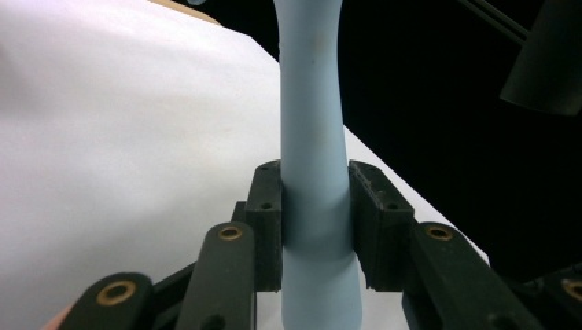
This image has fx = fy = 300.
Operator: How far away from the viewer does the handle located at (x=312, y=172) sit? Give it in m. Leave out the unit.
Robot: 0.088
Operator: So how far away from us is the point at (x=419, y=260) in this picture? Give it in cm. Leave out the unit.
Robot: 6.4
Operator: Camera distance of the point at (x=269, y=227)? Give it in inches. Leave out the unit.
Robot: 2.9
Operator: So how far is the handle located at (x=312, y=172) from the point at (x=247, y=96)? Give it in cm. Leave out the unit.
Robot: 25.1
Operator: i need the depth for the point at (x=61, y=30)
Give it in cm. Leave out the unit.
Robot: 20.8
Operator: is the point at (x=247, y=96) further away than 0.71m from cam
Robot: no
